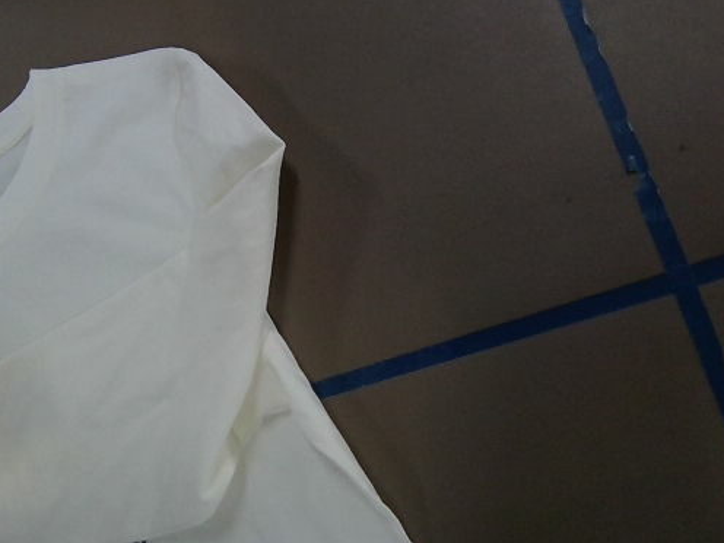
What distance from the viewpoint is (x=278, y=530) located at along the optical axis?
1.204 ft

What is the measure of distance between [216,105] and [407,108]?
4.38 inches

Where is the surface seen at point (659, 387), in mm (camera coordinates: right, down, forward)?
(134, 52, 313)

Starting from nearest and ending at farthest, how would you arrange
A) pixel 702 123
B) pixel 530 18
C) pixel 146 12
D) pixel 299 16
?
pixel 702 123, pixel 530 18, pixel 299 16, pixel 146 12

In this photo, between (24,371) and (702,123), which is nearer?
(702,123)

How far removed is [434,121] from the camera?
36.0 centimetres

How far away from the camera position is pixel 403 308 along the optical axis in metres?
0.356

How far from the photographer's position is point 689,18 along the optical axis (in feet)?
1.050

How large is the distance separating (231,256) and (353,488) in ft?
0.470

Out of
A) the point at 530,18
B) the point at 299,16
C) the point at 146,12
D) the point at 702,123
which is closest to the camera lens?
the point at 702,123

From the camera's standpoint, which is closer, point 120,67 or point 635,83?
point 635,83

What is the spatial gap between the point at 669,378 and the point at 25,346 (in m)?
0.385

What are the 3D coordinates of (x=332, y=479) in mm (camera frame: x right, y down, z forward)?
(-16, 109, 359)

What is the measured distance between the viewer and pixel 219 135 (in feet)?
1.255

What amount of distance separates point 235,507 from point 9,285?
223 mm

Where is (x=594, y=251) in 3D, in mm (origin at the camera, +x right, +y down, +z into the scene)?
(111, -10, 327)

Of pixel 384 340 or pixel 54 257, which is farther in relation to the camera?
pixel 54 257

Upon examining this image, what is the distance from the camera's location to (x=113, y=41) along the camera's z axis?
0.441m

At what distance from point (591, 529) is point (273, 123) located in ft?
0.883

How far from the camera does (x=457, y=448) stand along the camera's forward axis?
0.341 metres

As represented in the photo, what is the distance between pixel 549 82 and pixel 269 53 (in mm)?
165

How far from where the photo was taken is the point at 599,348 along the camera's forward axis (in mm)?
323

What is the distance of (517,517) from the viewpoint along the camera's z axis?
32.9cm
